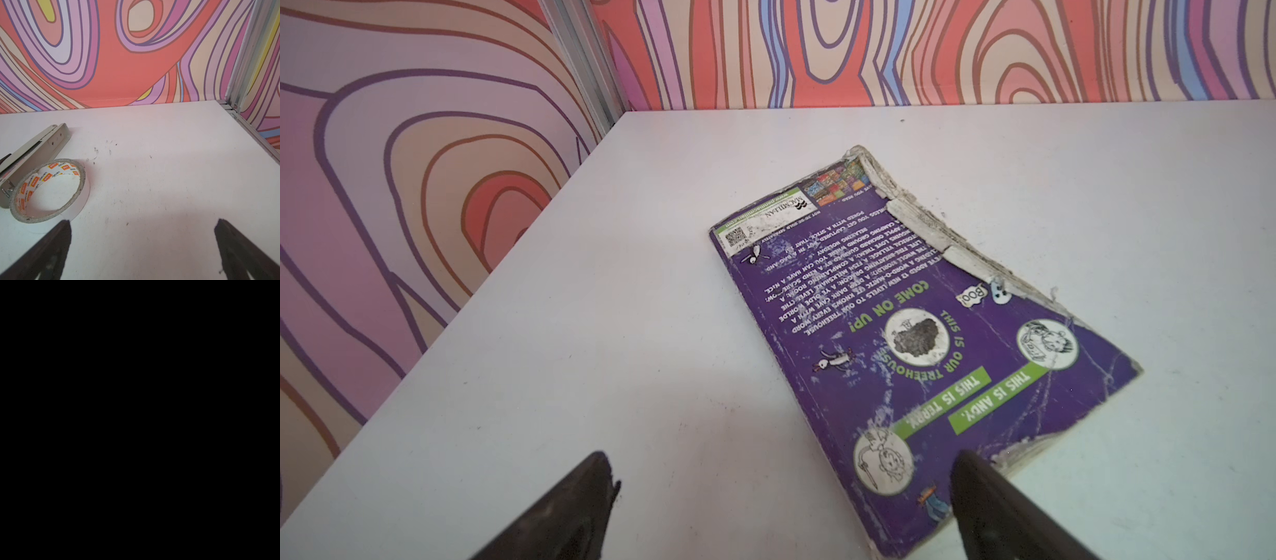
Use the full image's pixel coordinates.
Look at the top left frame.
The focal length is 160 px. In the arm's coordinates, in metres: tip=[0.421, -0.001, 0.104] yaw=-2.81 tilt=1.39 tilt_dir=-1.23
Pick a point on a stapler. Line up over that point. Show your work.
Stapler: pixel (23, 160)
Where the gripper would land: (141, 278)
Error right in the picture ≈ -0.166 m
Error up in the picture ≈ 0.117 m
Picture right, in the arm's axes = (cos(yaw), sin(yaw)) = (cos(-2.81), sin(-2.81)) = (-0.946, -0.326)
Picture up, in the arm's axes = (-sin(yaw), cos(yaw)) = (0.326, -0.946)
Move = error right · picture right + error up · picture up = -0.166 · (-0.946, -0.326) + 0.117 · (0.326, -0.946) = (0.195, -0.057) m
New position = tip + move = (0.421, -0.001) + (0.195, -0.057) = (0.616, -0.058) m
Length of the move = √(0.195² + (-0.057)²) = 0.203 m
Lined up before moving (within 0.02 m)? 0.203 ≥ 0.02, so no
